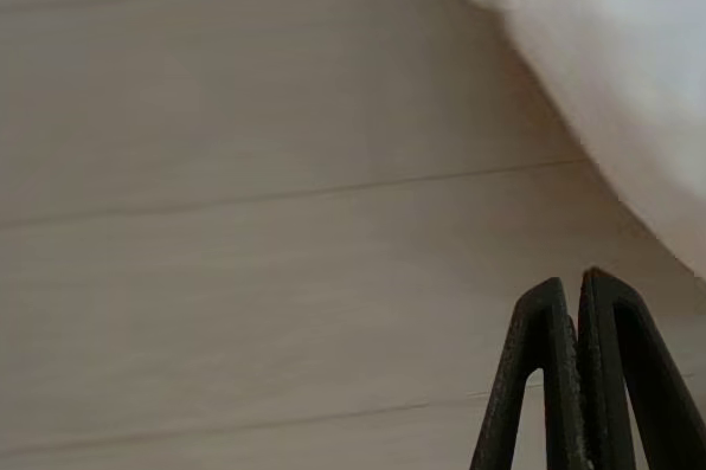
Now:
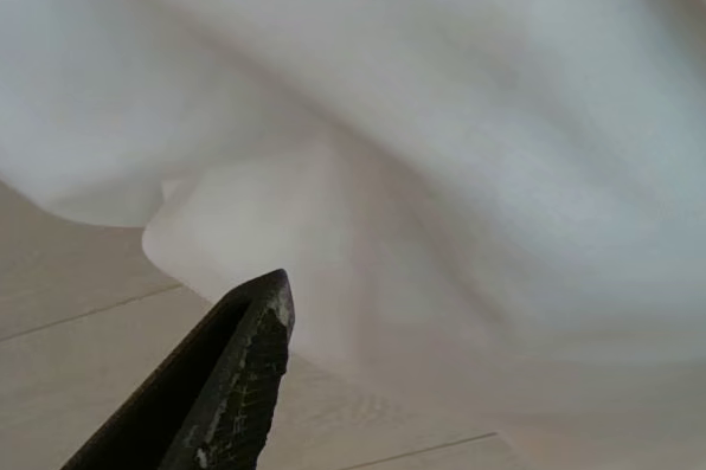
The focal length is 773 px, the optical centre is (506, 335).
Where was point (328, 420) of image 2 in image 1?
[298, 374]
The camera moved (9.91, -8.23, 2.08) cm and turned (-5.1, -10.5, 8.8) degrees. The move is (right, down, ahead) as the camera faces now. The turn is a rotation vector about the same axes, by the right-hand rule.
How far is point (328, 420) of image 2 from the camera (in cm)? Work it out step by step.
Match in image 1: (298, 374)
Lens distortion: small
With the camera's turn undone = (298, 374) rotated by (5.1, 10.5, -8.8) degrees = (447, 325)
Parallax in x = 447 - 328 = 119 px
Pixels from centre = 447 - 506 = -59 px
Depth = (focal length * move right - pixels from centre * move ahead) / parallax = (773 * 9.91 - (-59) * 2.08) / 119 = (7660.43 - (-122.72)) / 119 = 7783.15 / 119 = 65.4 cm
